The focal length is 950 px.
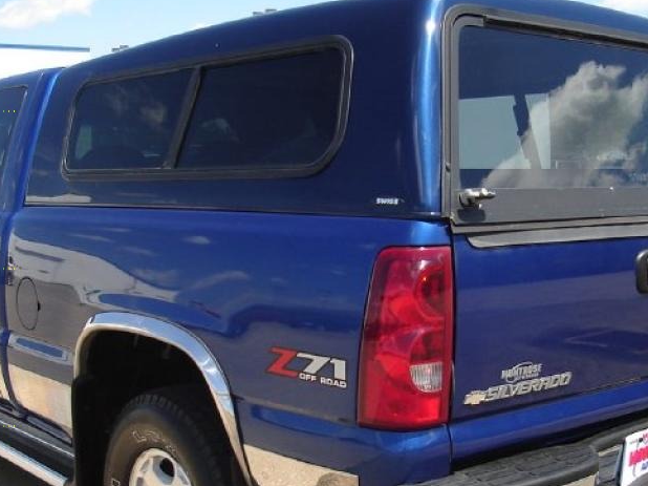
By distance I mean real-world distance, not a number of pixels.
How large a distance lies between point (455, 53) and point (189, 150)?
1.03 meters

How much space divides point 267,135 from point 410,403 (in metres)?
1.03

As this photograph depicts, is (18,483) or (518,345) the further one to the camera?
(18,483)

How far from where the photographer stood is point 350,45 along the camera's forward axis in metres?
2.76

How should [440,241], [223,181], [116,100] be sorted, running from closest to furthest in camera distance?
[440,241], [223,181], [116,100]

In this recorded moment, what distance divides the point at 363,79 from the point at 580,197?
2.40 feet

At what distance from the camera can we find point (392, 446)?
2370mm

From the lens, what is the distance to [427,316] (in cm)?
238

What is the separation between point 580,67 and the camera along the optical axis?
10.3 feet

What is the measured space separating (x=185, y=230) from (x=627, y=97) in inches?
62.0

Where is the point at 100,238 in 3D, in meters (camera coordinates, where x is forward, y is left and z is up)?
(3.35, 0.79, 0.01)

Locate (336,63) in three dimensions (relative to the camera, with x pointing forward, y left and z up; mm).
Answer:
(2812, -35, 522)

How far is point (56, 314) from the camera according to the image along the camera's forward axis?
11.7 feet

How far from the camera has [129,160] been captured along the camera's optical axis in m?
3.51

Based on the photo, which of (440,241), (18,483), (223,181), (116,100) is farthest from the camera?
(18,483)

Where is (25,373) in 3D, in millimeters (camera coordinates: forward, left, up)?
(3846, 1214, -529)

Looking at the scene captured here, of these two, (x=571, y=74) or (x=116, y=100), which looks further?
(x=116, y=100)

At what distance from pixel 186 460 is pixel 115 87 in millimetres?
1555

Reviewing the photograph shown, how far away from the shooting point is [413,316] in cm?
237

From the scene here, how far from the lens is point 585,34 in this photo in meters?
3.15

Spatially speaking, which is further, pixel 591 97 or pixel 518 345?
pixel 591 97

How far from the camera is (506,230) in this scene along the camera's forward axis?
2.56 metres

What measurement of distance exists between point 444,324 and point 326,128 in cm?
72
